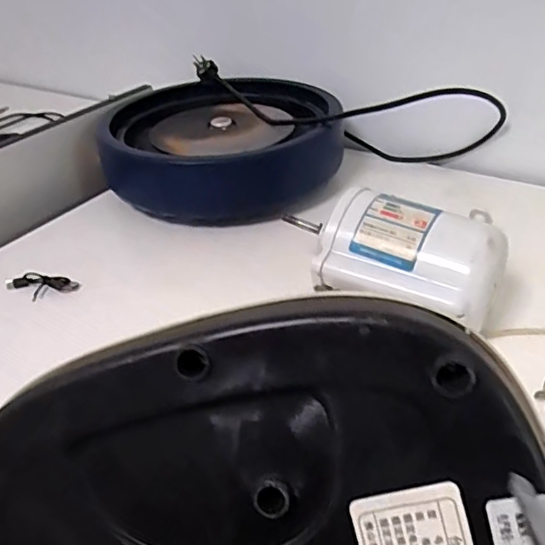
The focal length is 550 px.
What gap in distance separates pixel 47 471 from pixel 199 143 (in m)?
0.499

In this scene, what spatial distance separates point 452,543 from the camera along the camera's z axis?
0.573ft

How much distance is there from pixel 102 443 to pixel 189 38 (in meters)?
1.747

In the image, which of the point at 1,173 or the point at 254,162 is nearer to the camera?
the point at 254,162

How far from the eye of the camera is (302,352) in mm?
180

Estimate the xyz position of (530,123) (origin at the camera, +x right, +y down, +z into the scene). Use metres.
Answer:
(0.300, -0.173, 0.639)

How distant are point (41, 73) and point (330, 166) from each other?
46.56 inches

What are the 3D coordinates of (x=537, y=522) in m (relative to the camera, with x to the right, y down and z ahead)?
(0.082, 0.077, 0.170)

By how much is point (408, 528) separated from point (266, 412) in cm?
5.8

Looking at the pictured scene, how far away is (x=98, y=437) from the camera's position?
194 millimetres

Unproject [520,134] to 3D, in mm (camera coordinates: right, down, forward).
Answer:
(293, -164, 650)

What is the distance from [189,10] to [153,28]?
12.5 cm

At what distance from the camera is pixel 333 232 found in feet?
1.451

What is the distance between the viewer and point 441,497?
0.175m

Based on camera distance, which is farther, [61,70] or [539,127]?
[61,70]

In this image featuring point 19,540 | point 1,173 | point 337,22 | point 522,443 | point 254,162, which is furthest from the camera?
point 337,22

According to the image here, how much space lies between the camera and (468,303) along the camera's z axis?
1.306ft

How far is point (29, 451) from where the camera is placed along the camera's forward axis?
20.3 cm

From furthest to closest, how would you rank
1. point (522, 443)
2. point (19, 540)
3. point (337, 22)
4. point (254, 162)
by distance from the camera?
point (337, 22) → point (254, 162) → point (19, 540) → point (522, 443)

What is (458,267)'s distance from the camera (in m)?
0.404

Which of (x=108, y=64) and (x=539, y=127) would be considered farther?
(x=108, y=64)

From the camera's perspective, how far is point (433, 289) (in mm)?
408

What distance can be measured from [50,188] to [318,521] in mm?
644
